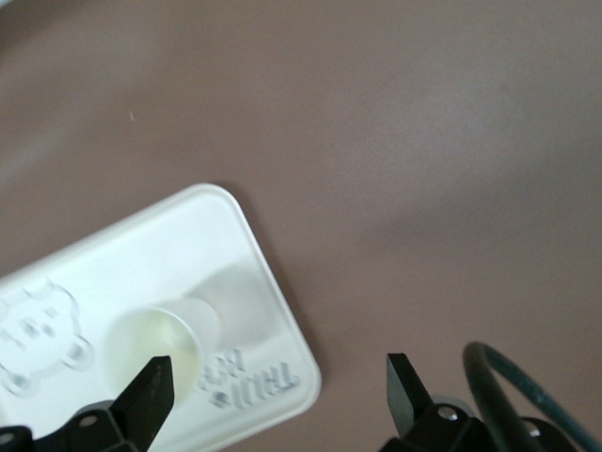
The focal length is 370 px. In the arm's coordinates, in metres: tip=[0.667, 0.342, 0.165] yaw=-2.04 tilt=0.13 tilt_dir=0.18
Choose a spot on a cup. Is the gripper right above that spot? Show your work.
Cup: pixel (134, 336)
Spot straight below the gripper: (303, 290)
Gap right in the image ≈ -0.133 m
Gap up in the image ≈ -0.028 m
Image right, in the arm's axes = (cos(yaw), sin(yaw)) = (cos(-2.04), sin(-2.04)) = (-0.452, -0.892)
Image up, in the arm's axes = (-sin(yaw), cos(yaw)) = (0.892, -0.452)
Move = gap right × image right + gap up × image up = -0.133 × (-0.452, -0.892) + (-0.028) × (0.892, -0.452) = (0.035, 0.131) m
New position = tip + move = (0.667, 0.342) + (0.035, 0.131) = (0.702, 0.473) m
Length of the move = √(0.035² + 0.131²) = 0.136 m
Lined up (within 0.02 m)? 0.136 ≥ 0.02, so no
